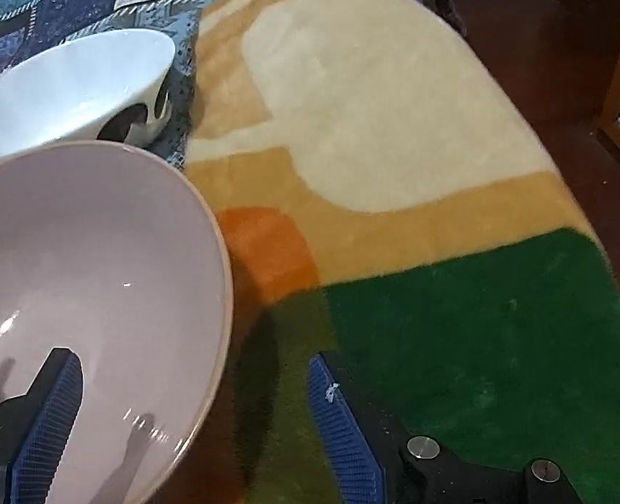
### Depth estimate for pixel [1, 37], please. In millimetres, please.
538

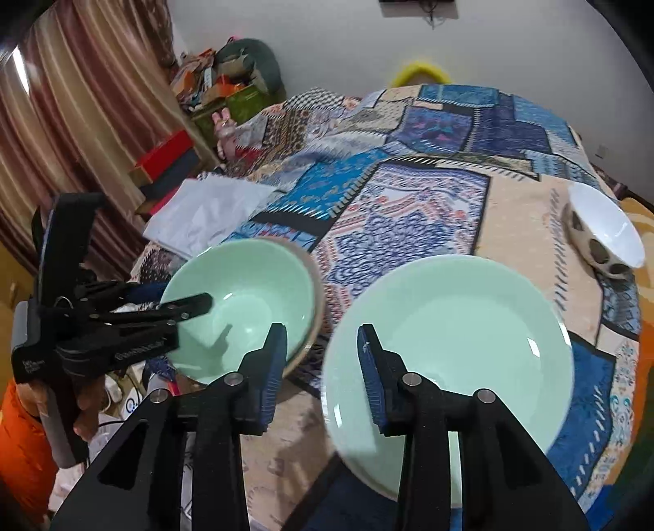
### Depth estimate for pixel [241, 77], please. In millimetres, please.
1212

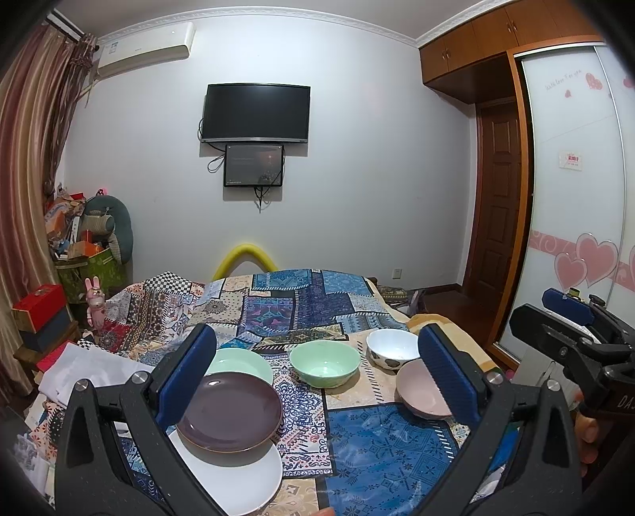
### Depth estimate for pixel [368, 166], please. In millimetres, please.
1759

